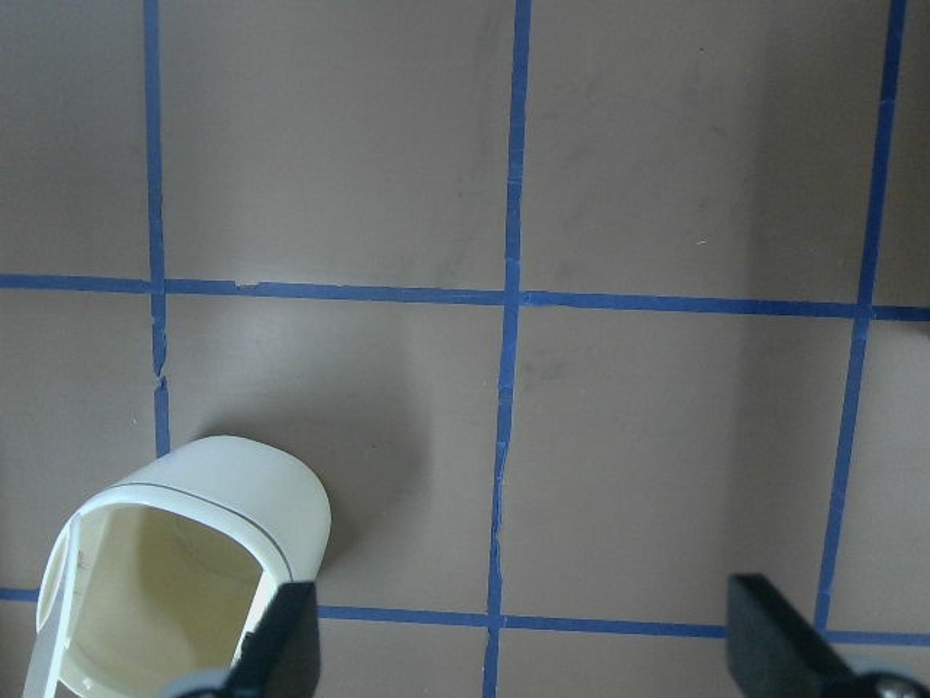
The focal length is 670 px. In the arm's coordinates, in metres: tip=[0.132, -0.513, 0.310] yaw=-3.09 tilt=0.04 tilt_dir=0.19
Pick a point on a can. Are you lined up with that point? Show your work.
Can: pixel (239, 502)
Where the gripper would land: (505, 389)
Offset right in the picture ≈ -0.147 m
Offset up in the picture ≈ -0.044 m
Picture right, in the arm's axes = (cos(yaw), sin(yaw)) = (cos(-3.09), sin(-3.09)) = (-0.999, -0.052)
Picture up, in the arm's axes = (-sin(yaw), cos(yaw)) = (0.052, -0.999)
Move = offset right · picture right + offset up · picture up = -0.147 · (-0.999, -0.052) + (-0.044) · (0.052, -0.999) = (0.145, 0.052) m
New position = tip + move = (0.132, -0.513) + (0.145, 0.052) = (0.277, -0.461) m
Distance to move = √(0.145² + 0.052²) = 0.154 m
Lined up (within 0.02 m)? 0.154 ≥ 0.02, so no
